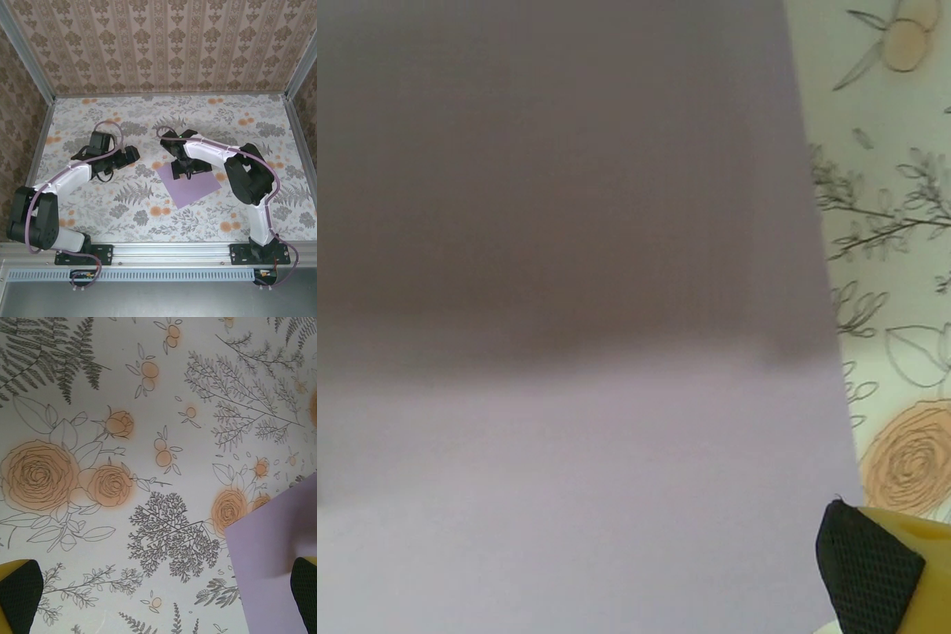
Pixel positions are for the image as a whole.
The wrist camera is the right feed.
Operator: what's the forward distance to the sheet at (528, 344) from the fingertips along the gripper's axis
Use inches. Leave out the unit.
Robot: 0.9
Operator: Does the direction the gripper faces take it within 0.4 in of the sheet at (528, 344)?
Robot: nope
